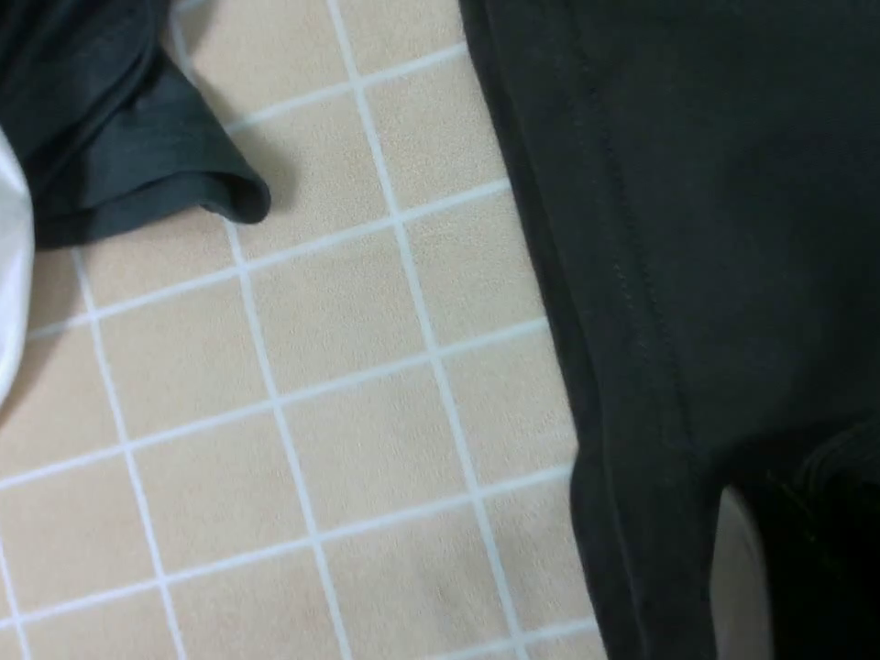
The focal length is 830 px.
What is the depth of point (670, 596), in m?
0.204
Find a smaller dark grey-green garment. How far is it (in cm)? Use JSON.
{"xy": [141, 155], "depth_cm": 22.4}
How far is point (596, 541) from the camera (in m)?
0.213
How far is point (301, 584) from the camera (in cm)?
23.0
